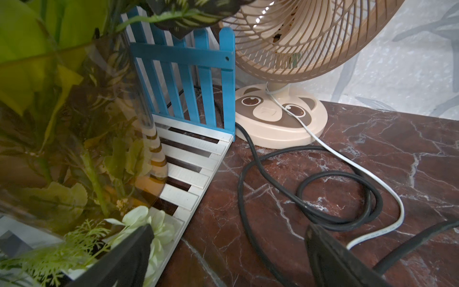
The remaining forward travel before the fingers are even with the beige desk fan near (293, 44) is 196 millimeters.
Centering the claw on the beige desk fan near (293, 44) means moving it 91 millimeters right and 101 millimeters up.
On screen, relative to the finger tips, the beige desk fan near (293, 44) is higher.
